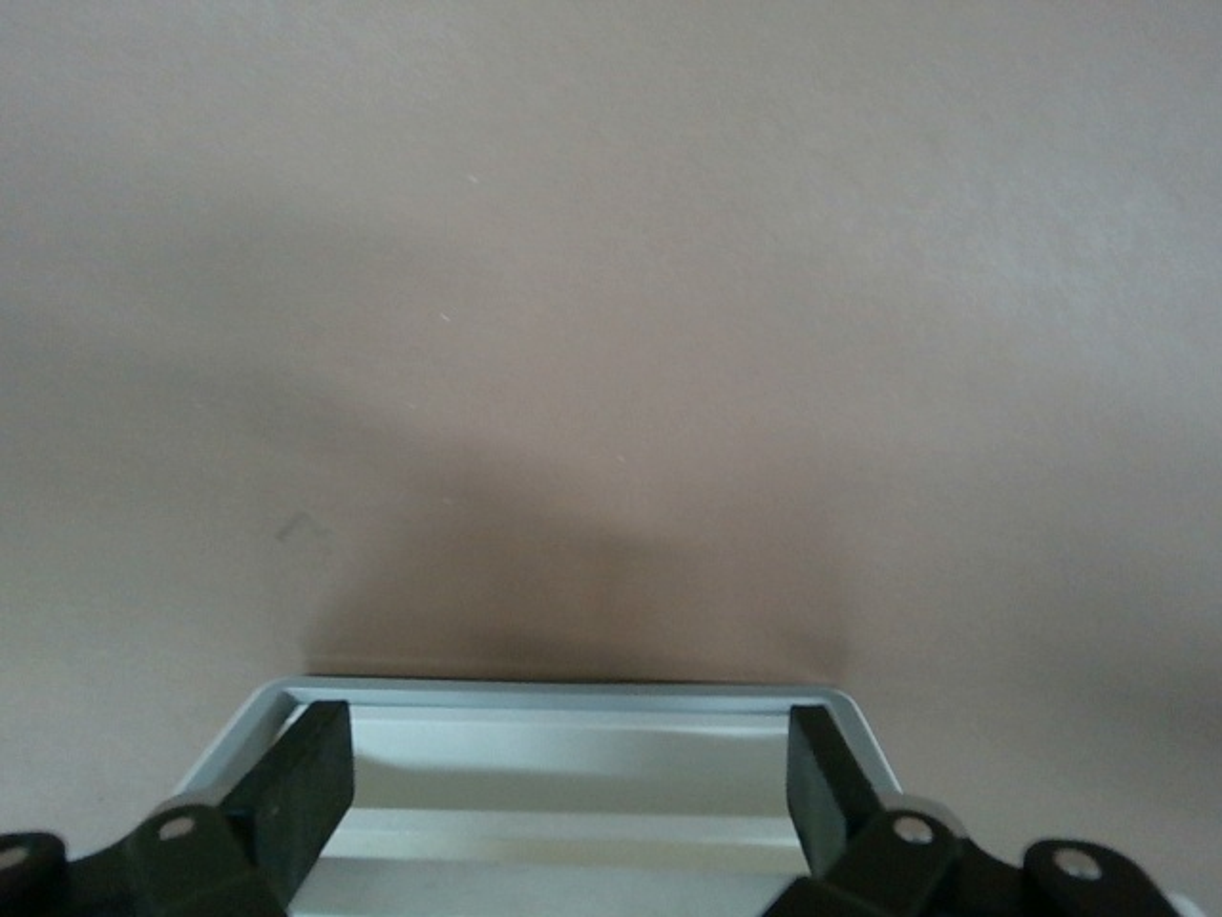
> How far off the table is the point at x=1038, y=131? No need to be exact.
It's 0cm up.
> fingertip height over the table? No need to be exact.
I'd estimate 17cm.
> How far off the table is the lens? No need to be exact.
The camera is at 31cm.
